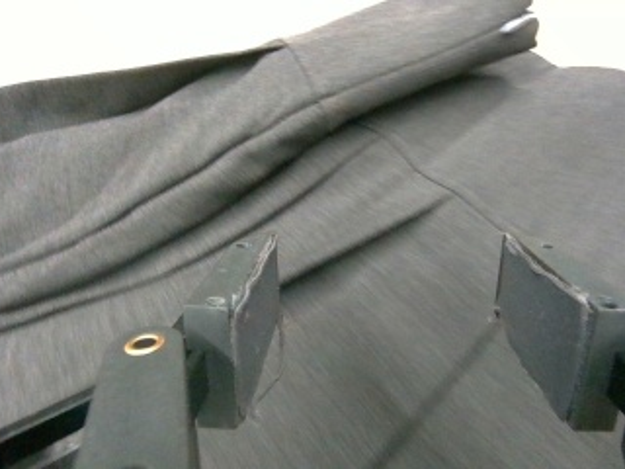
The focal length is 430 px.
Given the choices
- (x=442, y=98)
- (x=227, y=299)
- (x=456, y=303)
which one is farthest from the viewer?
(x=442, y=98)

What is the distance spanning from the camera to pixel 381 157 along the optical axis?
220 mm

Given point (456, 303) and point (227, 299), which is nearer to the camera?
point (227, 299)

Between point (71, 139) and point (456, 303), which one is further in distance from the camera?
point (71, 139)

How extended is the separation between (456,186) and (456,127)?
0.135 ft

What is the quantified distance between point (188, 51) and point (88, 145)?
101 millimetres

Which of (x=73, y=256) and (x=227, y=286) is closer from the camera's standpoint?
(x=227, y=286)

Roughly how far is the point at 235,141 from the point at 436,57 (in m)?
0.113

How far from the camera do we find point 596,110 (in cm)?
22.3

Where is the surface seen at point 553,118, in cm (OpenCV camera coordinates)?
(13.4, -6.5, 22.4)

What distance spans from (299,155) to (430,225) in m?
0.077

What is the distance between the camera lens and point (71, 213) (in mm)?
223

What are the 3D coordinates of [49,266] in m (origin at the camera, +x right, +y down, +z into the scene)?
(-0.117, 0.014, 0.201)

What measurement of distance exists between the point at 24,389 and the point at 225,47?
227 mm

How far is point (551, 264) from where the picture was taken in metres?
0.078

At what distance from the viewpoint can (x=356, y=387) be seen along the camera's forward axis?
0.537 feet

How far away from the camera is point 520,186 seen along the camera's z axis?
203 mm

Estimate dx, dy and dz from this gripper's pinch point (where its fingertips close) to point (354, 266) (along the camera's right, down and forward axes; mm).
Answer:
(0, 8, 81)

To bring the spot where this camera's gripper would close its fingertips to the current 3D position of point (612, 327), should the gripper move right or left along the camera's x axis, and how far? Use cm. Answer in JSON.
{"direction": "right", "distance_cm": 2.9}

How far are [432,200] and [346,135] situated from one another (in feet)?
0.195

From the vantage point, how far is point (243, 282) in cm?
7.9

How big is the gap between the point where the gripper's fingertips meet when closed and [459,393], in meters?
0.081

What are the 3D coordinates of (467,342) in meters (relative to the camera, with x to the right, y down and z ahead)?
(0.063, 0.044, 0.167)

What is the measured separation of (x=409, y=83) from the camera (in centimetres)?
22.0

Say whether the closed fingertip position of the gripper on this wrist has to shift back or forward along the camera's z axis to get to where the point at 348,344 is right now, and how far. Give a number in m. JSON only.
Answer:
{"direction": "forward", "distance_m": 0.062}

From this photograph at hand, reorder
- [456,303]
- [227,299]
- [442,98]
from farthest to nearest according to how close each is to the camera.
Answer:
[442,98]
[456,303]
[227,299]

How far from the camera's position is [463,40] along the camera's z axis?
216mm
